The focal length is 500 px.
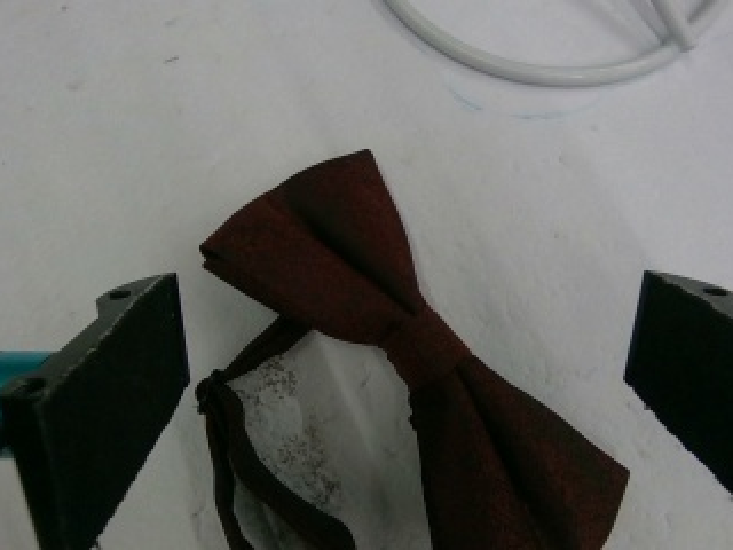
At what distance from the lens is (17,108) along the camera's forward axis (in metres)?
0.157

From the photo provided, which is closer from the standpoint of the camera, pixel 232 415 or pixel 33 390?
pixel 33 390

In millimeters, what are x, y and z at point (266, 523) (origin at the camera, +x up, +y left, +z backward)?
(-64, 26, -127)

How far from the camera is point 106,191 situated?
0.150 metres

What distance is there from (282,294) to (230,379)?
0.030 meters

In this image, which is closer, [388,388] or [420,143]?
[388,388]

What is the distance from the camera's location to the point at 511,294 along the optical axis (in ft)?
0.478

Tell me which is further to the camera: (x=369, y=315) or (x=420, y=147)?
(x=420, y=147)

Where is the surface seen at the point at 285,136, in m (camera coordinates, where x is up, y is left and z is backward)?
(0.044, 0.026, -0.157)

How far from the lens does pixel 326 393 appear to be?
13.7cm

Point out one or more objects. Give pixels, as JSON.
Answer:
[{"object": "dark red bow tie", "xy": [406, 333]}]

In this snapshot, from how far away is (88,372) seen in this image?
6.6cm

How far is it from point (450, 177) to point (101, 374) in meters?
0.116

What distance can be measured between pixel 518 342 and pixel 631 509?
51mm

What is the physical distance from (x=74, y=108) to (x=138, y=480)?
11.7 cm

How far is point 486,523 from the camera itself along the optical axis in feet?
0.371

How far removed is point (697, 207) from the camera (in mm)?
154

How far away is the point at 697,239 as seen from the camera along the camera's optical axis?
0.497 feet
